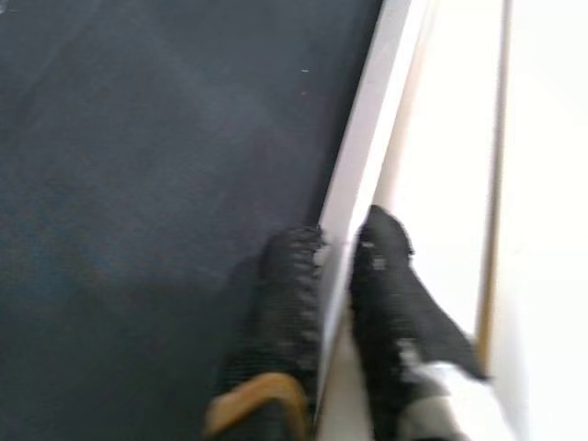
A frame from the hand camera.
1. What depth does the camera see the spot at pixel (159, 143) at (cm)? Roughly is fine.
12 centimetres.
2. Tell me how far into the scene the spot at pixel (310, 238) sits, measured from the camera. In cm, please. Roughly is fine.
8 centimetres.
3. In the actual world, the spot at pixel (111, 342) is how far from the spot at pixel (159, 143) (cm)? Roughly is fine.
6 centimetres.
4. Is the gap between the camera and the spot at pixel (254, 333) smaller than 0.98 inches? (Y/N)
N.
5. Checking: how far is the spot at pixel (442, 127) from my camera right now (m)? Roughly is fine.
0.13 metres.
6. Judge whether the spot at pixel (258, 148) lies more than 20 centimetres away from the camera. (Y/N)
N.
